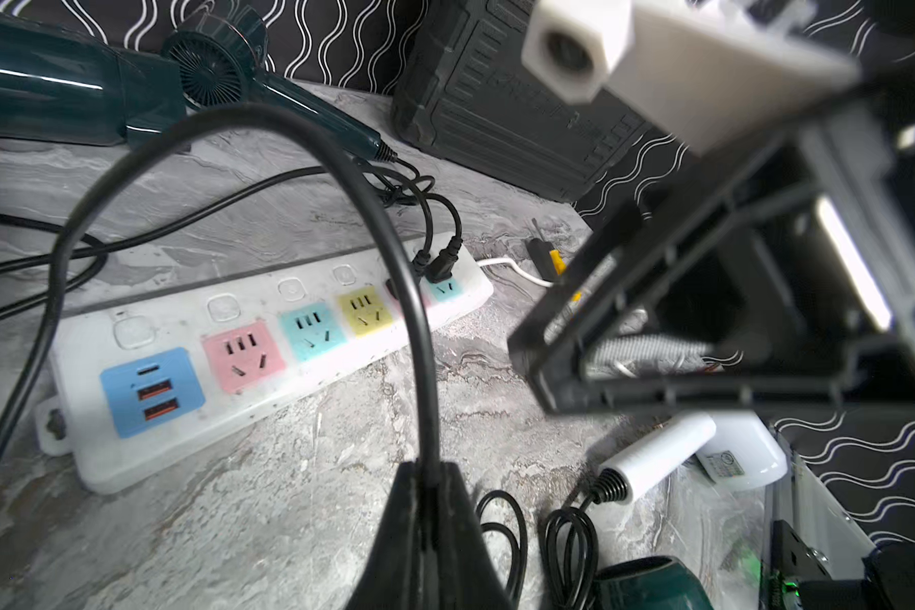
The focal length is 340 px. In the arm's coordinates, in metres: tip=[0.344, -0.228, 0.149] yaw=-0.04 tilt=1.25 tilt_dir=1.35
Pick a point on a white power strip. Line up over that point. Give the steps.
White power strip: at (268, 340)
Going straight down, the gripper lands at: (311, 550)
Offset right in the image ≈ -0.055 m
Offset up in the image ≈ 0.091 m
Image right, in the arm's axes = (cos(yaw), sin(yaw)) = (cos(-0.04), sin(-0.04)) = (0.999, -0.040)
Image up, in the arm's axes = (-sin(yaw), cos(yaw)) = (0.040, 0.999)
Move = offset right · image right + offset up · image up = -0.055 · (0.999, -0.040) + 0.091 · (0.040, 0.999) = (-0.051, 0.093) m
Goal = tip + move = (0.344, -0.228) + (-0.051, 0.093) = (0.293, -0.135) m
Length of the move = √((-0.051)² + 0.093²) = 0.106 m
Lined up before the move (within 0.02 m)? 0.106 ≥ 0.02, so no
